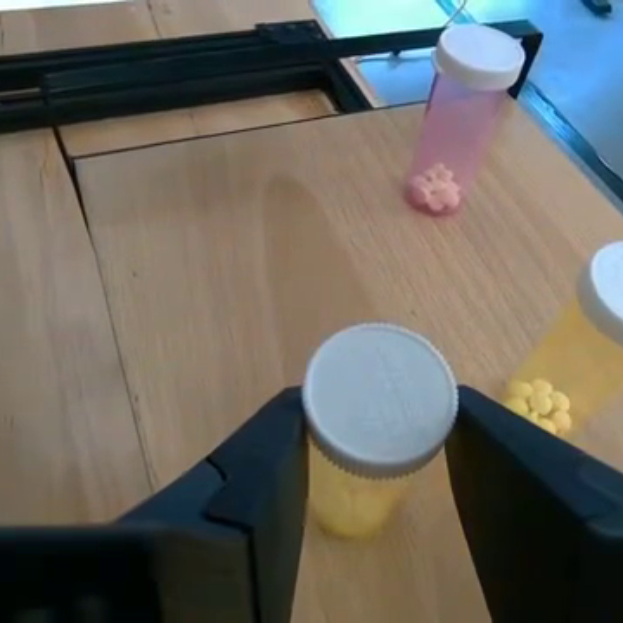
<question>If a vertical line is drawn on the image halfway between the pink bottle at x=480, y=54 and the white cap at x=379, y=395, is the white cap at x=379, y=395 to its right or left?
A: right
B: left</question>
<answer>B</answer>
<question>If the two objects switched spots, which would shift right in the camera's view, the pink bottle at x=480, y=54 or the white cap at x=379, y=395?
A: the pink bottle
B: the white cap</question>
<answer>B</answer>
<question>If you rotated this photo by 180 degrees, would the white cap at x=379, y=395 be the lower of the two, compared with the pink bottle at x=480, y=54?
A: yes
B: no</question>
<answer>B</answer>
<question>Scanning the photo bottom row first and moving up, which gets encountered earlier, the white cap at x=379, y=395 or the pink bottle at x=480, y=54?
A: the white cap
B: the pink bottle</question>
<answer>A</answer>
